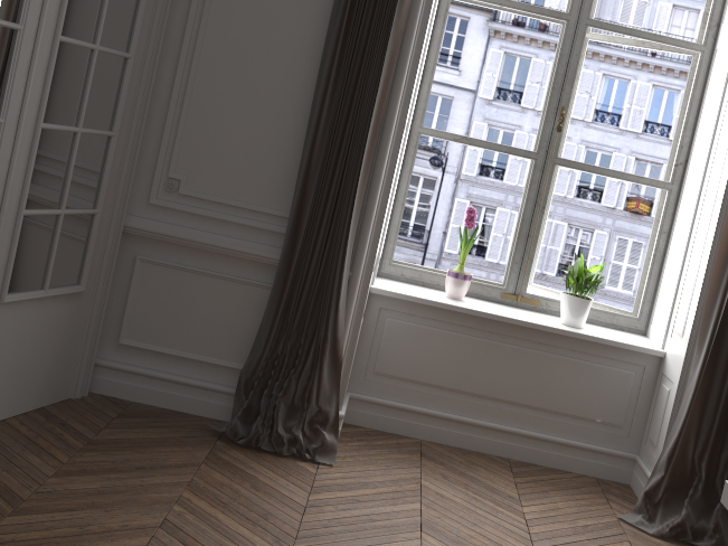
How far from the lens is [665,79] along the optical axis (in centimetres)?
766

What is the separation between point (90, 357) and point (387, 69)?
1819 mm

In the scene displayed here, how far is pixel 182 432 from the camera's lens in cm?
434

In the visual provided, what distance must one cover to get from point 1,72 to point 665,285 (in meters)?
3.24

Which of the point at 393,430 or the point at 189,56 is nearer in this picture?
the point at 189,56

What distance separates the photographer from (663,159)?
7.73 m

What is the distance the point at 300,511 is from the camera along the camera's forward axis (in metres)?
3.75

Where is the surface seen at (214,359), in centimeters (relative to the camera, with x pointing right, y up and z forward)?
(-67, -39, 458)

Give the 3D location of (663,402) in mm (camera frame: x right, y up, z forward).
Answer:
(1418, -612, 4648)

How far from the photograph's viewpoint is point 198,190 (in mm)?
4498

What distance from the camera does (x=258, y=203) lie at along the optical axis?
449 cm

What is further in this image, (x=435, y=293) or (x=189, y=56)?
(x=435, y=293)

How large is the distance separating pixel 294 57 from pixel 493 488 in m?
2.11

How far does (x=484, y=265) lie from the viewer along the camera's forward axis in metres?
8.04

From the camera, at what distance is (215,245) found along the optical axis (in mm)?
4470

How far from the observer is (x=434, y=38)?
196 inches

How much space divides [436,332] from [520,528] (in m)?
1.15

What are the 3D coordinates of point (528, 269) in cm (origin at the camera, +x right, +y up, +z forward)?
(86, 2, 512)

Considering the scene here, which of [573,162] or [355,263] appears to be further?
[573,162]

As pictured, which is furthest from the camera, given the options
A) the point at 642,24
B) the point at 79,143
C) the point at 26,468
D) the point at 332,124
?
the point at 642,24

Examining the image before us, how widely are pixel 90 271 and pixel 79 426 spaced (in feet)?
2.14

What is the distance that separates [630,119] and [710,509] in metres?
4.16

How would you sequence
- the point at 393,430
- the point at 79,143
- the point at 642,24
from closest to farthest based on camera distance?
the point at 79,143
the point at 393,430
the point at 642,24
